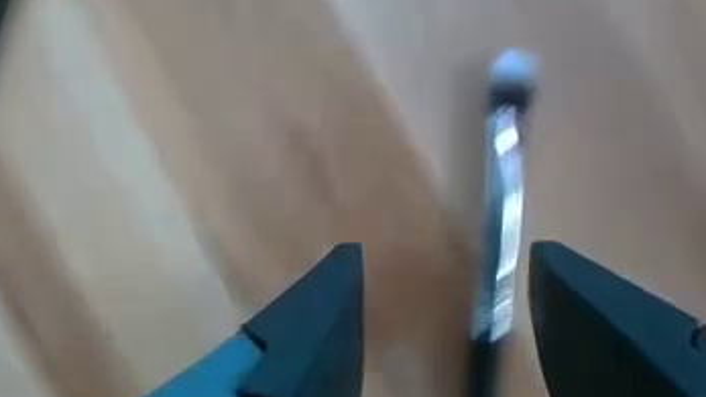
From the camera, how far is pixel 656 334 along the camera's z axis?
7.0 centimetres

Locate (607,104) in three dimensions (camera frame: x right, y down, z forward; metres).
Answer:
(0.047, -0.017, 0.118)

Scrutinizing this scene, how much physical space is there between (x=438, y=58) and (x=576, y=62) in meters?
0.026

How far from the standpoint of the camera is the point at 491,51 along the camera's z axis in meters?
0.120

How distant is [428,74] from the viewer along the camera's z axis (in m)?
0.122

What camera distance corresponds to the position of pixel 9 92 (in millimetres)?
132

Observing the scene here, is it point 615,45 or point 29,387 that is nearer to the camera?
point 615,45

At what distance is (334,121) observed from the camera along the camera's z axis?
0.409ft

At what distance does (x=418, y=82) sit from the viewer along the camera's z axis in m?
0.122

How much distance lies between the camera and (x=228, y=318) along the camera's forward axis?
132mm

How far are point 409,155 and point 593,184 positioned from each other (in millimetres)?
34

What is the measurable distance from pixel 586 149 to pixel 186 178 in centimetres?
7.6

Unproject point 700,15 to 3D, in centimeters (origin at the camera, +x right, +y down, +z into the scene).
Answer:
(6.4, -3.3, 11.4)

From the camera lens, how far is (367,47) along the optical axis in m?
0.122

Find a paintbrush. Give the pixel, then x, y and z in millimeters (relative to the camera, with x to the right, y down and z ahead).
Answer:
[495,227], at (27, 5, 123)

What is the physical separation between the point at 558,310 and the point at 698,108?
5.4 centimetres
